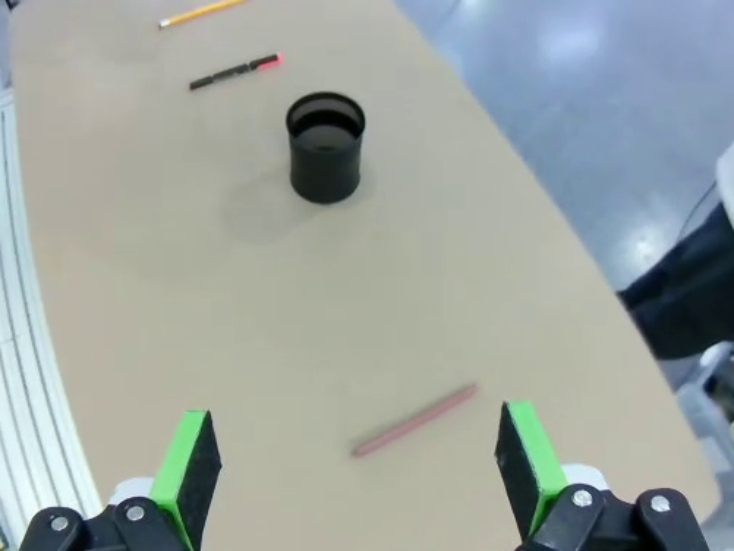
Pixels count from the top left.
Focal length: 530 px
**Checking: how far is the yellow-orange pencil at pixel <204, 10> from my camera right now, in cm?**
72.8

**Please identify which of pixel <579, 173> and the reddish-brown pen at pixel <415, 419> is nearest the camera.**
reddish-brown pen at pixel <415, 419>

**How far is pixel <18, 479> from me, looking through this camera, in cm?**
55.5

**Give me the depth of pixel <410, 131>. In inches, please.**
25.9

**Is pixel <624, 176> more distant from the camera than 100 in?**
no

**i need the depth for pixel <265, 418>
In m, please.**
0.498

